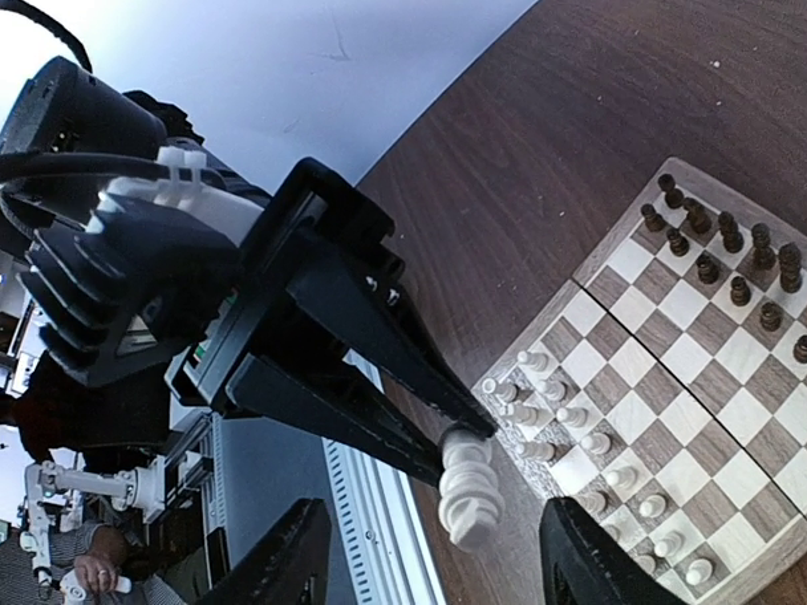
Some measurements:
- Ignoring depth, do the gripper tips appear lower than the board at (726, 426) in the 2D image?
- Yes.
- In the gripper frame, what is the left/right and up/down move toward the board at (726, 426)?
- Right by 198 millimeters, down by 100 millimeters.
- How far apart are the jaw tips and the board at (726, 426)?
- Roughly 254 millimeters.
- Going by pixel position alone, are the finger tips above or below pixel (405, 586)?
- Above.
